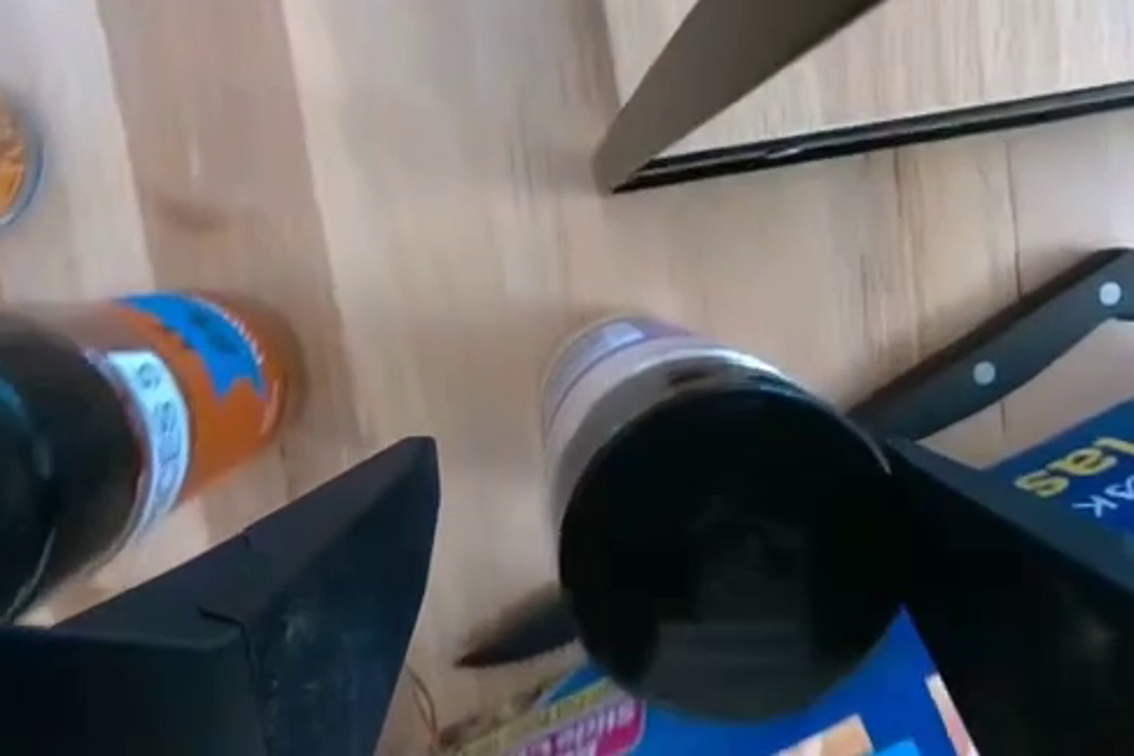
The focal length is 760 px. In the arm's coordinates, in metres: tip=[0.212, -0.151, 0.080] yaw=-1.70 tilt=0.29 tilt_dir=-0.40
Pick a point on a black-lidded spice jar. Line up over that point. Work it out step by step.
Black-lidded spice jar: at (726, 533)
Spot straight below the gripper: (660, 466)
Gap right in the image ≈ 0.003 m
Gap up in the image ≈ -0.003 m
Image right, in the arm's axes = (cos(yaw), sin(yaw)) = (cos(-1.70), sin(-1.70)) = (-0.129, -0.992)
Image up, in the arm's axes = (-sin(yaw), cos(yaw)) = (0.992, -0.129)
Move = gap right * image right + gap up * image up = 0.003 * (-0.129, -0.992) + (-0.003) * (0.992, -0.129) = (-0.003, -0.003) m
Goal = tip + move = (0.212, -0.151) + (-0.003, -0.003) = (0.209, -0.154) m
Distance to move = sqrt((-0.003)^2 + (-0.003)^2) = 0.004 m
Already lined up (within 0.02 m)? 0.004 < 0.02, so yes
